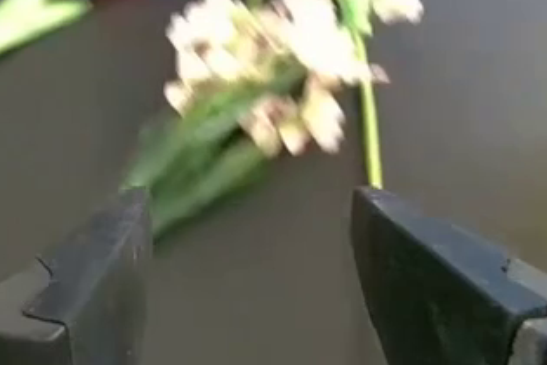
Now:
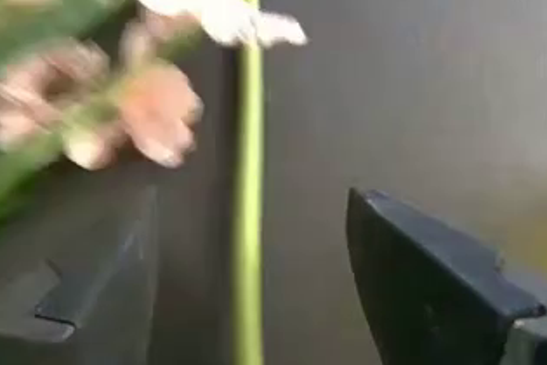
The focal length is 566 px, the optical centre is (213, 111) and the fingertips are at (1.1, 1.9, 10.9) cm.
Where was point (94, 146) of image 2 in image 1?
[296, 142]
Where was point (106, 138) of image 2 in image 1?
[301, 138]
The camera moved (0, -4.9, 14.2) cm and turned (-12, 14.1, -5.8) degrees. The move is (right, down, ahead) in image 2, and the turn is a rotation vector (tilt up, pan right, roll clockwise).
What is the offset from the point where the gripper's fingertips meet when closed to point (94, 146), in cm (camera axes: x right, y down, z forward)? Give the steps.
Same point in image 1: (296, 142)
Lens distortion: small
With the camera's turn undone = (296, 142) rotated by (12, -14.1, 5.8) degrees = (158, 24)
Disparity in y = 24 − 146 = -122 px
Pixels from centre = 24 − 111 = -87 px
Depth = (focal length × move down − pixels from centre × move ahead) / disparity = (566 × (-4.9) − (-87) × 14.2) / (-122) = (-2773.4 − (-1235.4)) / (-122) = -1538 / (-122) = 12.6 cm
Right of the camera = (x − centre x) × depth / focal length = (94 − 213) × 12.6 / 566 = -2.6 cm
Down from the camera = (y − centre y) × depth / focal length = (146 − 111) × 12.6 / 566 = 0.8 cm
From the fingertips = (right, down, depth) − fingertips = (-2.6, 0.8, 12.6) − (1.1, 1.9, 10.9) = (-3.7, -1.1, 1.7) cm
Would the fingertips close on that exact spot? no
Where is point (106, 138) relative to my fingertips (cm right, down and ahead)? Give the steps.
Same point in image 1: (301, 138)
Lens distortion: small
With the camera's turn undone = (301, 138) rotated by (12, -14.1, 5.8) degrees = (164, 20)
Disparity in y = 20 − 138 = -118 px
Pixels from centre = 20 − 111 = -91 px
Depth = (focal length × move down − pixels from centre × move ahead) / disparity = (566 × (-4.9) − (-91) × 14.2) / (-118) = (-2773.4 − (-1292.2)) / (-118) = -1481.2 / (-118) = 12.6 cm
Right of the camera = (x − centre x) × depth / focal length = (106 − 213) × 12.6 / 566 = -2.4 cm
Down from the camera = (y − centre y) × depth / focal length = (138 − 111) × 12.6 / 566 = 0.6 cm
From the fingertips = (right, down, depth) − fingertips = (-2.4, 0.6, 12.6) − (1.1, 1.9, 10.9) = (-3.5, -1.3, 1.7) cm
Would the fingertips close on that exact spot? no
